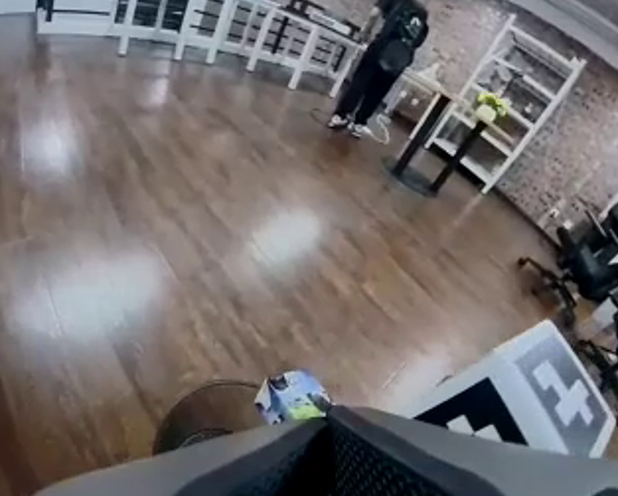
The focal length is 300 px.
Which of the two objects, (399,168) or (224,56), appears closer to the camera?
(399,168)

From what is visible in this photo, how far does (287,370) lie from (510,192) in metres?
4.024

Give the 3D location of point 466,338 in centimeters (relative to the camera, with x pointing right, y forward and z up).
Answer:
(68.5, 115.5, -39.3)

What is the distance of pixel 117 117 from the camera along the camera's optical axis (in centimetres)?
132.4

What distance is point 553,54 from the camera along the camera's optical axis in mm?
2394

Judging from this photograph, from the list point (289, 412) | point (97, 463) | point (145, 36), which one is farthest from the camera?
point (145, 36)

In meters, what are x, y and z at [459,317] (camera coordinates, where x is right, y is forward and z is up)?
(0.690, 1.247, -0.315)

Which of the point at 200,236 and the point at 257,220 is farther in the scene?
the point at 257,220

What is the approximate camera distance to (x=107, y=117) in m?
1.300

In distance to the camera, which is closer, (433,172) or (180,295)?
(180,295)

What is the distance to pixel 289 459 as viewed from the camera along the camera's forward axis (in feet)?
0.233

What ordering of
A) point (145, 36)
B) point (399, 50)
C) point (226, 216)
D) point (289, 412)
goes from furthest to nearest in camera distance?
point (145, 36)
point (399, 50)
point (226, 216)
point (289, 412)

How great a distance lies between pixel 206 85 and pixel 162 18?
1458 millimetres

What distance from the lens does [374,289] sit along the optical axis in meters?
1.150

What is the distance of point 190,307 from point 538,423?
825mm

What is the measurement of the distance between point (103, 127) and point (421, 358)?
1.709 meters

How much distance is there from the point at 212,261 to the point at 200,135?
896 millimetres

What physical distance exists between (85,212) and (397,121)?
4040mm

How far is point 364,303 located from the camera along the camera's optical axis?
1.071 metres

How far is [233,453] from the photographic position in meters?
0.069

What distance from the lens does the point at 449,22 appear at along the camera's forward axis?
3.409 meters

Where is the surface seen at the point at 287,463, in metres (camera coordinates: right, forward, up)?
(-0.007, 0.070, -0.059)

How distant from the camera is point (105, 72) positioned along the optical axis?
5.500 ft
